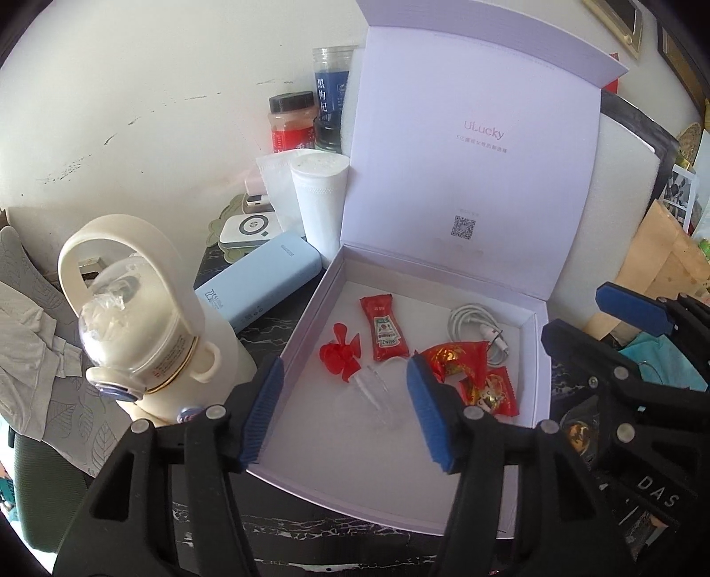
depth reading for pixel (271, 492) = 178 millimeters
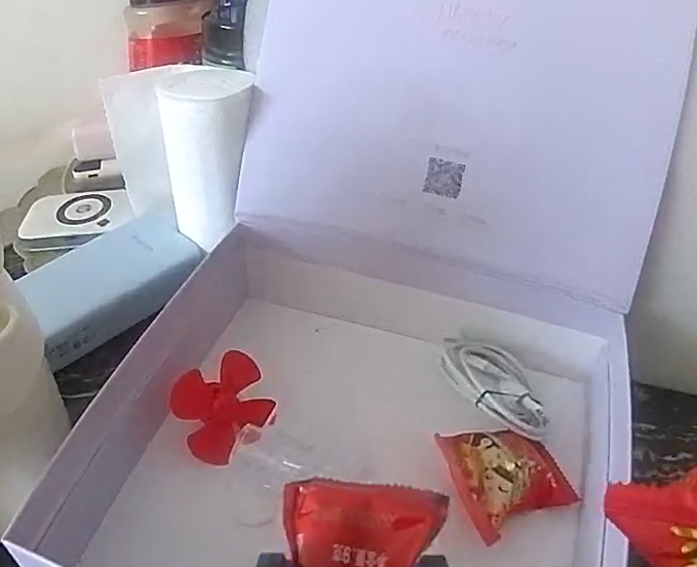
depth reading for pixel (149, 309) = 369 millimeters
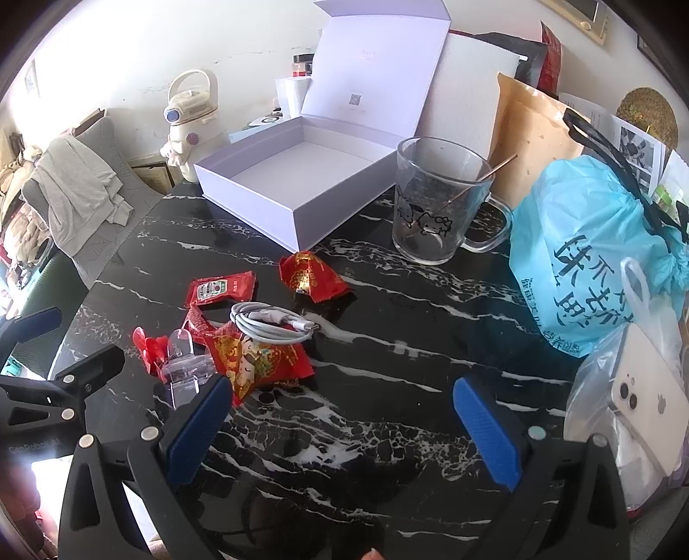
depth reading for pixel (187, 392) = 172 millimeters
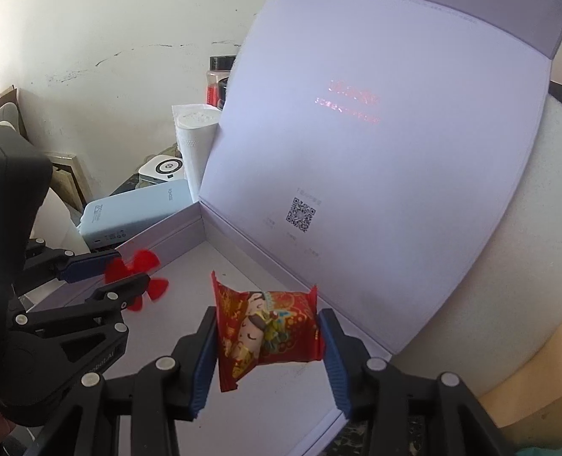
depth reading for pixel (290, 125) = 175 millimeters
